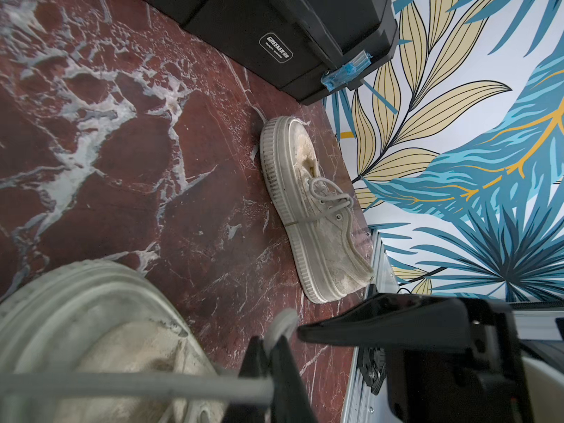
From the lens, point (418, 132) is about 60.2 cm away.
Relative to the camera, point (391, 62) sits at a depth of 56.4 cm.
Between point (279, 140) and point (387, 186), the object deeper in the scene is point (387, 186).
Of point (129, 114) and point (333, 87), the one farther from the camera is point (333, 87).
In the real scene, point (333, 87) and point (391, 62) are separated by 25.7 cm, point to point.
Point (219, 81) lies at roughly 28.3 cm from the camera.
